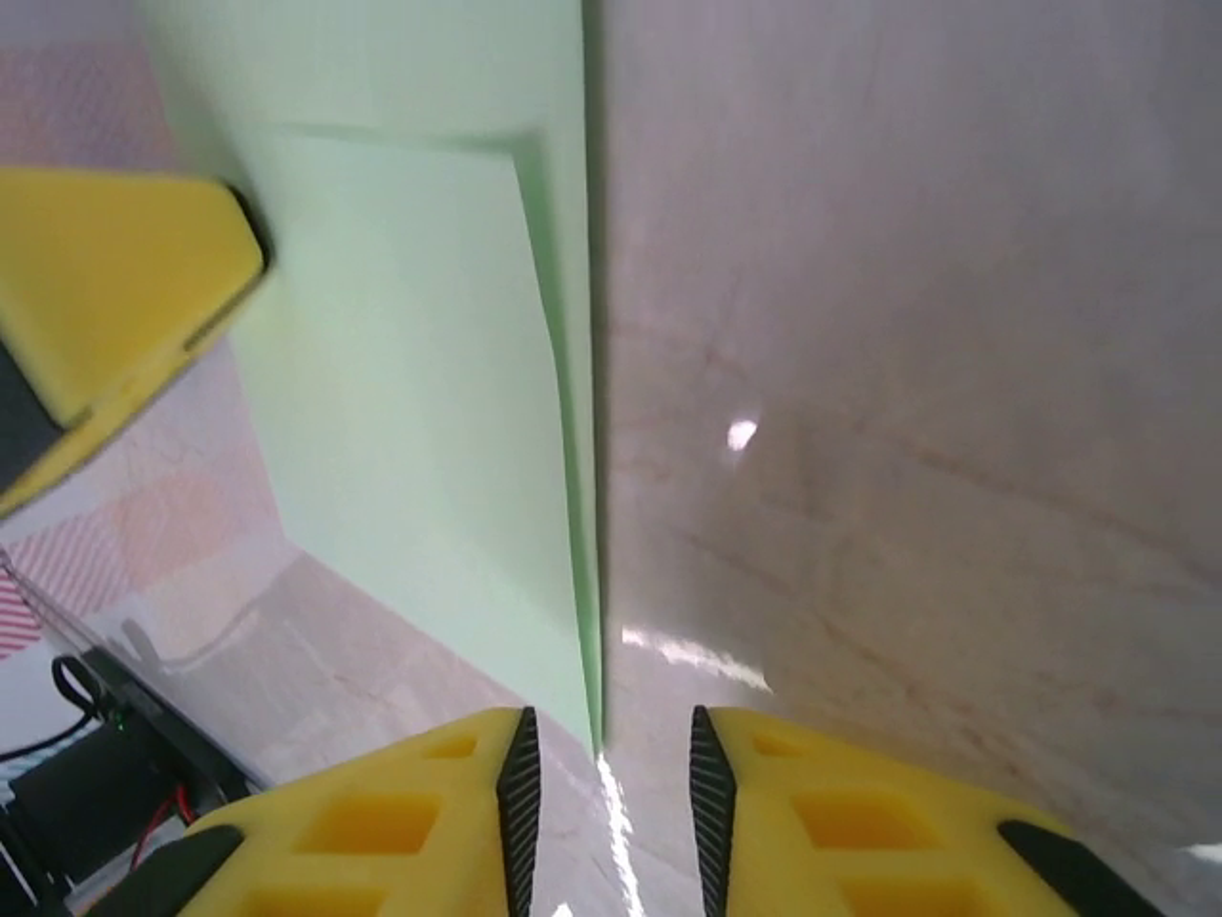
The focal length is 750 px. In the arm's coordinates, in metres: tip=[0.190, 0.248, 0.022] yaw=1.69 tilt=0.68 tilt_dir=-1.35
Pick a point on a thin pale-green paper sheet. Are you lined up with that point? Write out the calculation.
Thin pale-green paper sheet: pixel (478, 77)
Going straight down, the gripper lands at: (682, 672)
Offset right in the image: about -0.029 m
Offset up in the image: about 0.073 m
Image right, in the arm's axes = (cos(yaw), sin(yaw)) = (cos(1.69), sin(1.69)) = (-0.119, 0.993)
Image up, in the arm's axes = (-sin(yaw), cos(yaw)) = (-0.993, -0.119)
Move = offset right * image right + offset up * image up = -0.029 * (-0.119, 0.993) + 0.073 * (-0.993, -0.119) = (-0.069, -0.037) m
New position = tip + move = (0.190, 0.248) + (-0.069, -0.037) = (0.121, 0.211) m
Distance to move = sqrt((-0.069)^2 + (-0.037)^2) = 0.078 m
Lined up (within 0.02 m)? 0.078 >= 0.02, so no
